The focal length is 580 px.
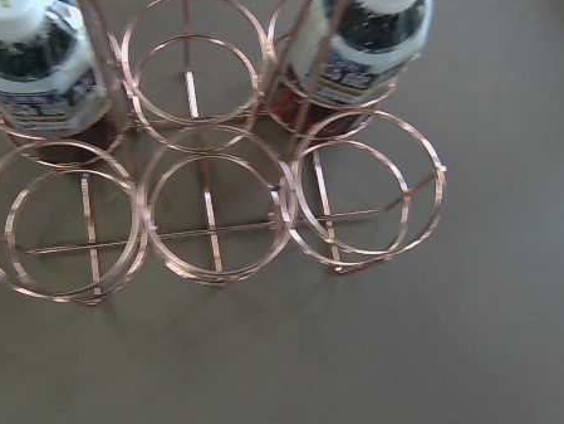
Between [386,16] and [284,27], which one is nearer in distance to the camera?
[386,16]

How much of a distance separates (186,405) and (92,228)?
0.142m

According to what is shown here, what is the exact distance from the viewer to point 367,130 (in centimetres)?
46.8

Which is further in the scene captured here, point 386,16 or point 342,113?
point 342,113

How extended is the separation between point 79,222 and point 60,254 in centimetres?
2.7

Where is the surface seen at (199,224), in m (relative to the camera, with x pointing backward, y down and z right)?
(-0.432, 0.009, -0.062)

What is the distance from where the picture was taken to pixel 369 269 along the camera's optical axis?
1.461 ft

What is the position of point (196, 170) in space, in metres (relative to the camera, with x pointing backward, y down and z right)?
(-0.441, -0.032, -0.065)

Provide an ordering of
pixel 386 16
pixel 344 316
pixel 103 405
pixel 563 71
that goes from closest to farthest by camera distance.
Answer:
pixel 386 16
pixel 103 405
pixel 344 316
pixel 563 71

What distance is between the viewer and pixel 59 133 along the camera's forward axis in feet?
1.041

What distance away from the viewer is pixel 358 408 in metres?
0.424

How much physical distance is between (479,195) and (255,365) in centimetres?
21.7

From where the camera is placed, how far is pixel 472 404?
437 mm

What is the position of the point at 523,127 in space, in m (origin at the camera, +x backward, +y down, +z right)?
(-0.488, -0.069, 0.195)

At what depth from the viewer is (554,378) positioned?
45.0 centimetres

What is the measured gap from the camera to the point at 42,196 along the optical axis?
41.8cm

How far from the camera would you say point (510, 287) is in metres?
0.459

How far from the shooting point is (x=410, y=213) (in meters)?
0.459

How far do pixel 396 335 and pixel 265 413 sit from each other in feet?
0.360

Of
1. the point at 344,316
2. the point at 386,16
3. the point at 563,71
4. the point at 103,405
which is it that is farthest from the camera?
the point at 563,71

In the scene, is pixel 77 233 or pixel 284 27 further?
pixel 284 27

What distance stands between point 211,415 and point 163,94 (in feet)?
0.784

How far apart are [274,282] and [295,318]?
30mm
